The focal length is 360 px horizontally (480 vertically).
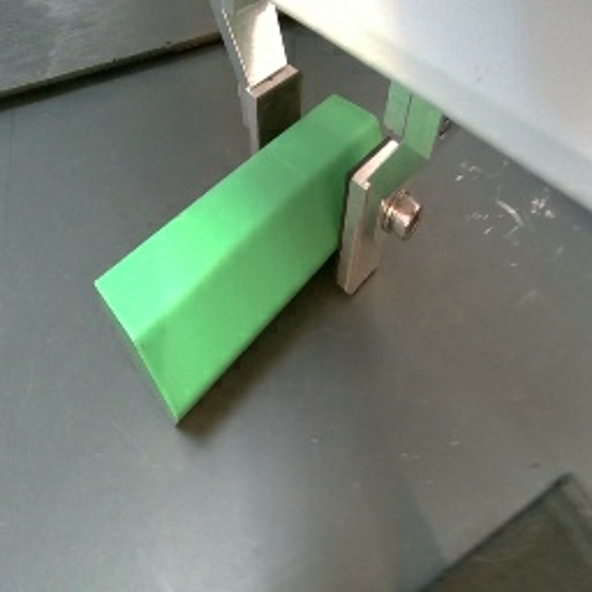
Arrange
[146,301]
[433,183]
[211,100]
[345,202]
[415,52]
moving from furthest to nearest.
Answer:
[211,100] > [433,183] > [345,202] > [146,301] > [415,52]

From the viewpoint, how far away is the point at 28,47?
8.15 inches

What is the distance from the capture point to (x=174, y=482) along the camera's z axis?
0.354 ft

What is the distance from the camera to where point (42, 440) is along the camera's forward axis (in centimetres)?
11.5

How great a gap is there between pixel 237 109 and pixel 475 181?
0.129m

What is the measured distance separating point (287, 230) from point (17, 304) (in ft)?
0.363

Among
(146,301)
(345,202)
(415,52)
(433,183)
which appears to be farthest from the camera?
(433,183)

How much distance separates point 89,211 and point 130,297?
0.285 feet

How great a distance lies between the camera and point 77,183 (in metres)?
0.177

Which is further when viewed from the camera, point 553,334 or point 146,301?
point 553,334

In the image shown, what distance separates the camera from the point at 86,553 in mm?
99

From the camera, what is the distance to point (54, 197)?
17.2cm

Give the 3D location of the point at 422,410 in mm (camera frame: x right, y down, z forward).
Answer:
(43, 27, 117)

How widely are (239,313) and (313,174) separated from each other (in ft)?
0.146

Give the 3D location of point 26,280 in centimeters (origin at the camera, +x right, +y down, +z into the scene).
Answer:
(-10.8, -0.5, 14.8)

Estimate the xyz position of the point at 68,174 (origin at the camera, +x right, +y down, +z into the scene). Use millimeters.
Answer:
(-111, -47, 181)

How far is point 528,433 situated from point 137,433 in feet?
0.405

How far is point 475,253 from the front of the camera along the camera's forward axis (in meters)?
0.149

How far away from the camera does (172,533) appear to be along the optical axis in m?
0.101

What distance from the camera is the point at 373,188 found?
0.383 feet

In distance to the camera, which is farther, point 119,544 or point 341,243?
point 341,243

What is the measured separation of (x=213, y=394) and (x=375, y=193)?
2.89 inches

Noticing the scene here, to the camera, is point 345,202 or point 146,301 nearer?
point 146,301
